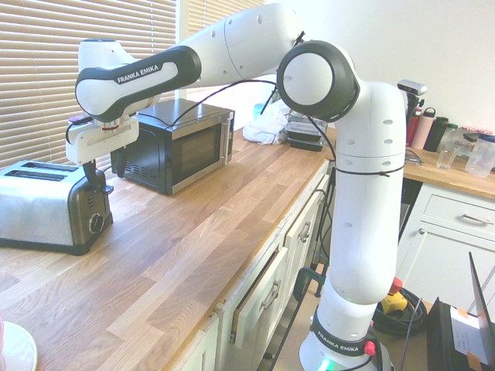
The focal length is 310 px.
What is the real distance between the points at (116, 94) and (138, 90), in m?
0.04
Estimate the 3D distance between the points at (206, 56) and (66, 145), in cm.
38.8
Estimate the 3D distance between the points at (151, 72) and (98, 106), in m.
0.12
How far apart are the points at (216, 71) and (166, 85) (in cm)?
8.6
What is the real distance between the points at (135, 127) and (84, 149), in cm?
16.3
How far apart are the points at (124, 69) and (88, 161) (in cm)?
28.6
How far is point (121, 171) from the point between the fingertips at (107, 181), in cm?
4.4
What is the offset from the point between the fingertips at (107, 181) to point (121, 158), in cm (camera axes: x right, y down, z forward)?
3.4, -6.2, 0.2
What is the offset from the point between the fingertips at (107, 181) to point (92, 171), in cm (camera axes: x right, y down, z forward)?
-0.1, -2.1, -8.0
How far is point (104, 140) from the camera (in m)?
0.72
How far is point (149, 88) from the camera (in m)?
0.52
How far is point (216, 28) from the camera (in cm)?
49.7
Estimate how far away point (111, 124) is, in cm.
69.6
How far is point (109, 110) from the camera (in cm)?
55.4
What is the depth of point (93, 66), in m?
0.62
